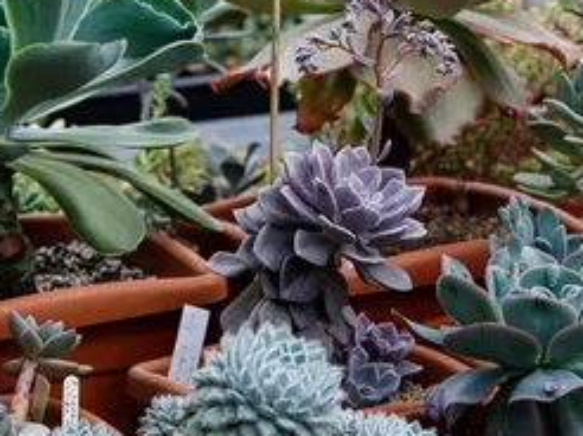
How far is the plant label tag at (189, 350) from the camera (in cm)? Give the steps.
Opposite edges: (198, 306), (180, 385)
Physical size ~ 7.5 cm
Size in the image = sqrt((198 - 180)**2 + (385 - 306)**2) = 81 px
Focal length ~ 1670 px
Depth = focal length * physical size / size in the image = 1670 * 7.5 / 81 = 154.6 cm
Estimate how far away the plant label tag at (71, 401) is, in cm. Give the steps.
Opposite edges: (71, 374), (69, 427)
Physical size ~ 4.3 cm
Size in the image = sqrt((71 - 69)**2 + (427 - 374)**2) = 53 px
Depth = focal length * physical size / size in the image = 1670 * 4.3 / 53 = 135.5 cm
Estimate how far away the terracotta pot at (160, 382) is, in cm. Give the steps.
Opposite edges: (127, 371), (457, 371)
Physical size ~ 30.6 cm
Size in the image = 457 - 127 = 330 px
Depth = focal length * physical size / size in the image = 1670 * 30.6 / 330 = 154.9 cm
